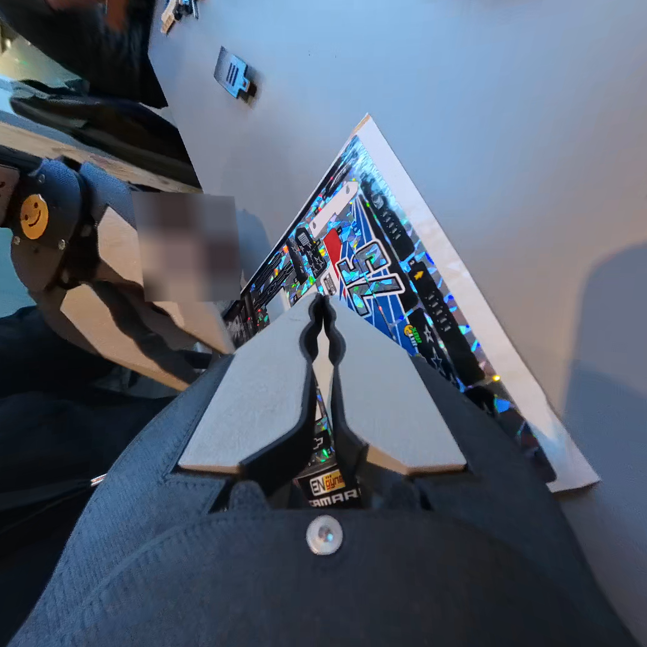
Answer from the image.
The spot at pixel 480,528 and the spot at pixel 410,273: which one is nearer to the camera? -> It's the spot at pixel 480,528.
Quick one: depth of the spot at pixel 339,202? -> 155mm, roughly.
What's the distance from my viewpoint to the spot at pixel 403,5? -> Around 132mm.
